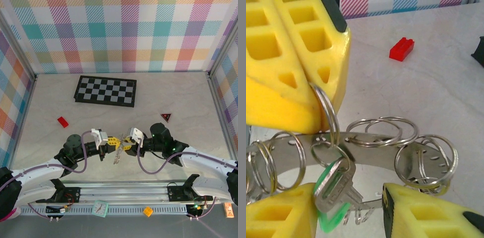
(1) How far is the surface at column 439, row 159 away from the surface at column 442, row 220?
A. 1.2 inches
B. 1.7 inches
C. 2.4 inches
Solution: B
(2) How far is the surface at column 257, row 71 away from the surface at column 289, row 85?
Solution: 0.4 inches.
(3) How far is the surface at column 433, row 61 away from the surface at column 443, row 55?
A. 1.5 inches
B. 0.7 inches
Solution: A
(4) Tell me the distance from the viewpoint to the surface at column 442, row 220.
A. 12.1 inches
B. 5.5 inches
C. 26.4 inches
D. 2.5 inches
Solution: D
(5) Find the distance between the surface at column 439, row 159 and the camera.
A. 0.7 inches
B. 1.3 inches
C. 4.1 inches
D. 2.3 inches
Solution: C
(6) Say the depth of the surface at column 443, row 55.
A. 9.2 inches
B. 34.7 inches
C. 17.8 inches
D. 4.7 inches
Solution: C
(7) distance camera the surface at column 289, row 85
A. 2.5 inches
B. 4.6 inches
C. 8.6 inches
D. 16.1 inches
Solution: A
